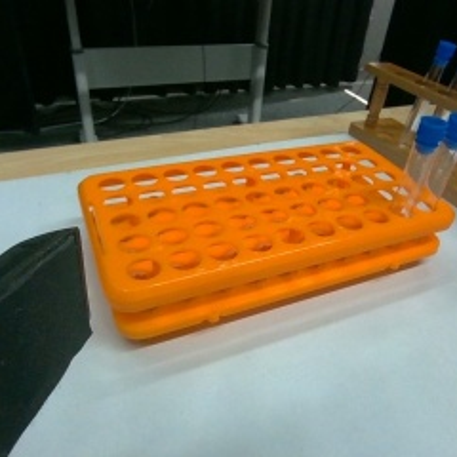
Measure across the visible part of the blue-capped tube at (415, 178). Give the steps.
Physical size: about 6.9 cm
Edge pixels: (403, 216), (436, 116)
Size in the image = sqrt((436 - 403)^2 + (216 - 116)^2) = 105 px
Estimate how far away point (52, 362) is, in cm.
7.7
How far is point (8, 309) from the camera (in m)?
0.065
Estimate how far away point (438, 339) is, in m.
0.261
